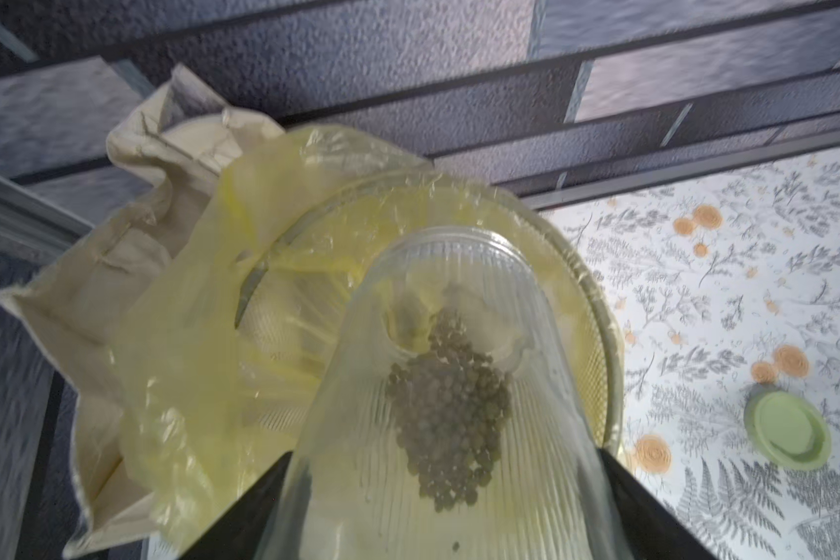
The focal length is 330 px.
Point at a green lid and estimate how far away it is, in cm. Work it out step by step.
Position in the image: (785, 426)
Endpoints: (770, 459), (806, 401)
Size in the image = sqrt((806 - 770)^2 + (459 - 401)^2) = 68 px
Actual size ≈ 8.2 cm
Depth = focal length * actual size / size in the image = 330 * 8.2 / 68 = 39.8 cm
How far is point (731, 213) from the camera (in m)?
0.50
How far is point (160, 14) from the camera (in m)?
0.25
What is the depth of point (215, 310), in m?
0.17
